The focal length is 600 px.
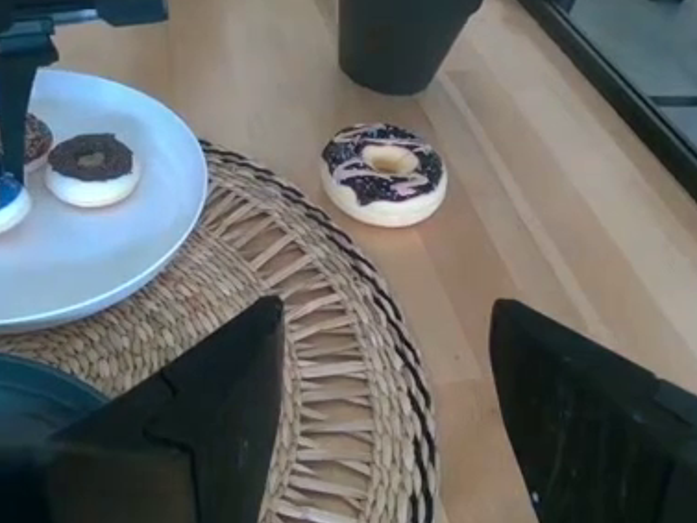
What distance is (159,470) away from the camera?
54 millimetres

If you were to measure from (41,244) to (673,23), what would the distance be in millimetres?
3590

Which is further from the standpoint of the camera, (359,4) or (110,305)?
(359,4)

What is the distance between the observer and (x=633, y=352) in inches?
14.06

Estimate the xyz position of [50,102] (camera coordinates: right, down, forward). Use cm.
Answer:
(-19.0, -10.1, 37.4)

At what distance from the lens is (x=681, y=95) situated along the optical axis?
2.589m

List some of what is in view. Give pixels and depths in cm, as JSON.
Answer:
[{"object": "white plate", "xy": [115, 244], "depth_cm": 32.1}]

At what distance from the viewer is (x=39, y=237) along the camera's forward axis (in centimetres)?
31.6

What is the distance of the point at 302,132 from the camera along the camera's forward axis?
43.4 centimetres

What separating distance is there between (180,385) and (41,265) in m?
0.270

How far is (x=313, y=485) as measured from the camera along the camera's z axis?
0.264m

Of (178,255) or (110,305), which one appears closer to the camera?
(110,305)

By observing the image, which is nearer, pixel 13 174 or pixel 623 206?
pixel 13 174

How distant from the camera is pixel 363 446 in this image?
11.06 inches

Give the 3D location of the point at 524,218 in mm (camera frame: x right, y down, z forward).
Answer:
(121, -30, 417)

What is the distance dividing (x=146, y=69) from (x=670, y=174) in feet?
1.386

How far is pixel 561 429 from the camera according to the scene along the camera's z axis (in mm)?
82

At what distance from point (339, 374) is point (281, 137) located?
19.4cm
